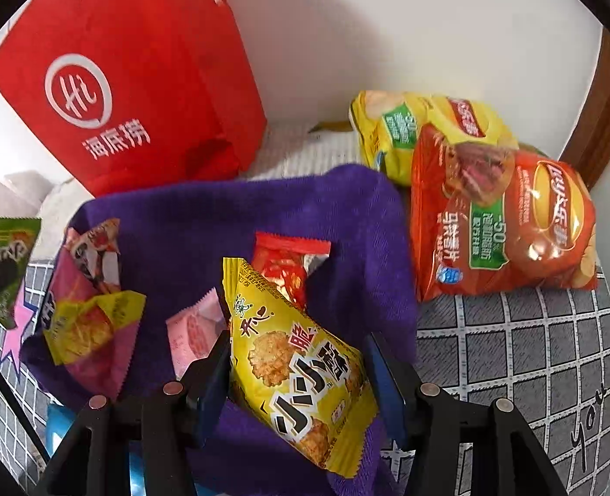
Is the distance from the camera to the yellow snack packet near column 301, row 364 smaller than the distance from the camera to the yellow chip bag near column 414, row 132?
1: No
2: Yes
2: Yes
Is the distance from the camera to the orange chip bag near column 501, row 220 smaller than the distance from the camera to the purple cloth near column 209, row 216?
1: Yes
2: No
1: Yes
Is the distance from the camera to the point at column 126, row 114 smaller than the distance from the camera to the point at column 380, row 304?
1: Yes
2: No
2: No
